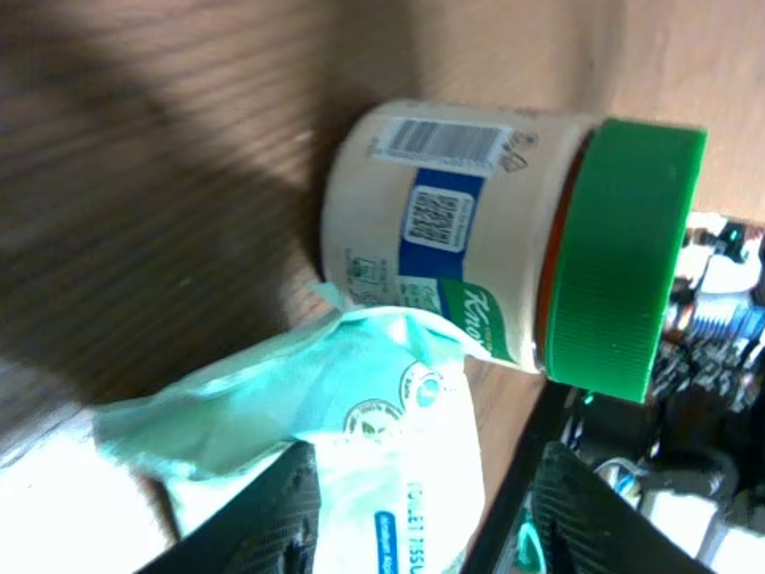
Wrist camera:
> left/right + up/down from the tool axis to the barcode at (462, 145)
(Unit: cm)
The offset is 1.0 cm right and 5.0 cm up.
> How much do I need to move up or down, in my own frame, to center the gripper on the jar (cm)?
The jar is 3.9 cm up.
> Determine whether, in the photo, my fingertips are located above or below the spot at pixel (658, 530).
In the photo, the fingertips are above the spot at pixel (658, 530).
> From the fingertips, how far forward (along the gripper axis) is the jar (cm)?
The jar: 3.1 cm.
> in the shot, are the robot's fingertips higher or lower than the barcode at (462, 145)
The robot's fingertips are lower in the shot.
